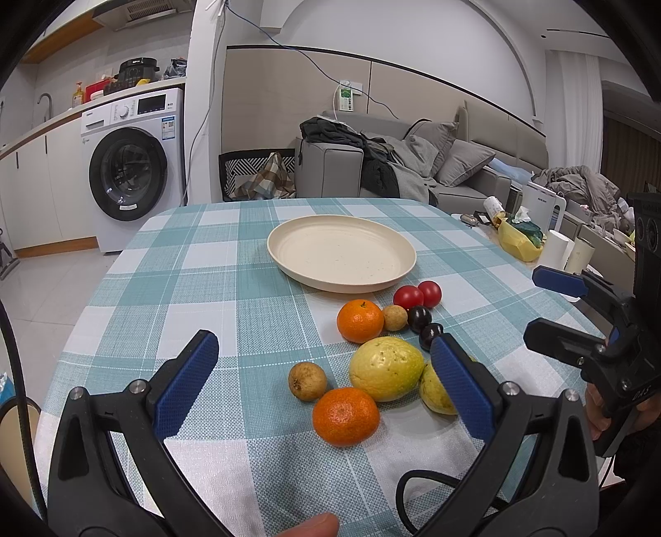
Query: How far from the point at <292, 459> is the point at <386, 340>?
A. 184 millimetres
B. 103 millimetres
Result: B. 103 millimetres
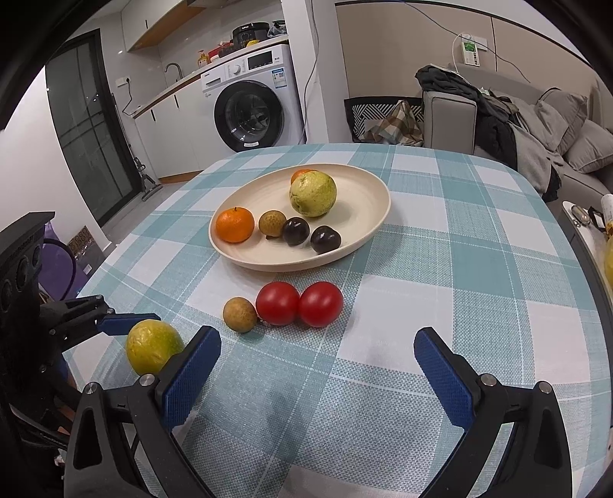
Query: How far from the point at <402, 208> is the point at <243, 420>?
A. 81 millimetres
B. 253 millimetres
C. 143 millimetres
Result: B. 253 millimetres
